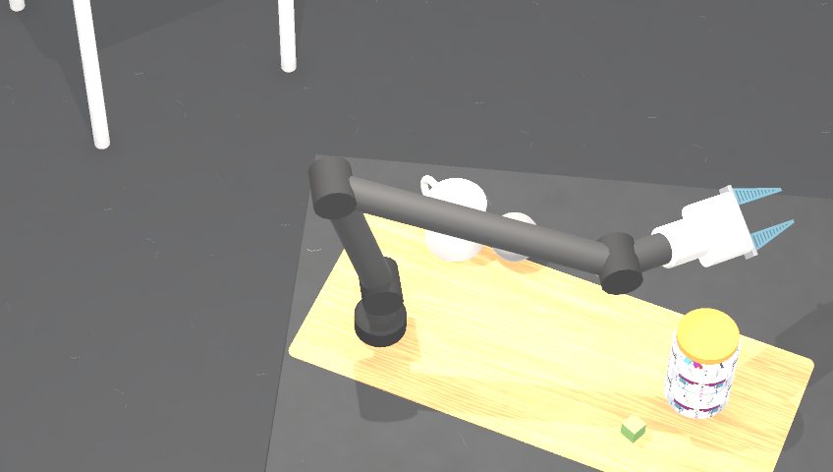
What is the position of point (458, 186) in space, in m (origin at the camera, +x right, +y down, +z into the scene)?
(0.056, -0.067, 3.197)

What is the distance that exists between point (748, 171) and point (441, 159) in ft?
1.813

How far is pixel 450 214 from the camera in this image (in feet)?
9.432

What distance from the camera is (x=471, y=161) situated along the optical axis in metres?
4.266

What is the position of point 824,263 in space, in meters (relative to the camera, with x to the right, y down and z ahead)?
(0.554, 0.037, 3.212)

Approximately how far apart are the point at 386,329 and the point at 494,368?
0.151 meters

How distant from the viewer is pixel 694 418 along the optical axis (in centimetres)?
305.2

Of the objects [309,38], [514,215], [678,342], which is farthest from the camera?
[309,38]

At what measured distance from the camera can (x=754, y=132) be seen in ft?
14.161

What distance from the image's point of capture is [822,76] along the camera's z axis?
439.9 centimetres

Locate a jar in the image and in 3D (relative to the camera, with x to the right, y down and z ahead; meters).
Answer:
(701,363), at (0.357, 0.159, 2.957)

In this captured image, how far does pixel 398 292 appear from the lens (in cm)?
303.5

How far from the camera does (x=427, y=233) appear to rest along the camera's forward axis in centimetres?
319.4

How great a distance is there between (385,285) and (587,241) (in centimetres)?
28.8

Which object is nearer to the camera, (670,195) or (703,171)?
(670,195)

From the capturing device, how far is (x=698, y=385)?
2991 mm

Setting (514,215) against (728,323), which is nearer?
(728,323)

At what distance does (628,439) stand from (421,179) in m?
0.464
